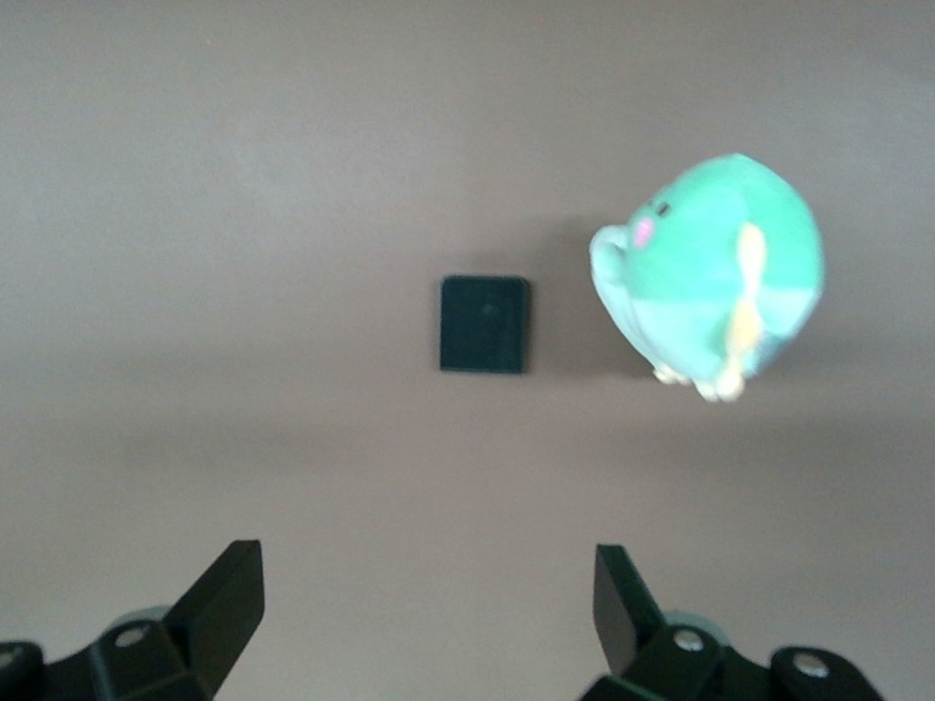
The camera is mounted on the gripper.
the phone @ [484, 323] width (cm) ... 7.6
